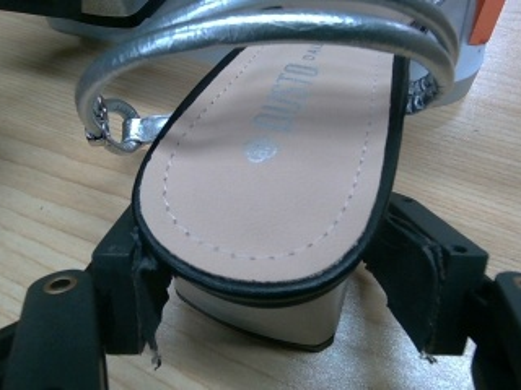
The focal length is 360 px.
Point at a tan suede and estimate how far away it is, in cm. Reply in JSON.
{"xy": [261, 177], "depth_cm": 6.5}
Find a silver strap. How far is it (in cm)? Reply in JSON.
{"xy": [271, 26], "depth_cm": 5.3}
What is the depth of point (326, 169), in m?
0.064
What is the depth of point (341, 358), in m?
0.099
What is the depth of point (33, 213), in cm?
13.6
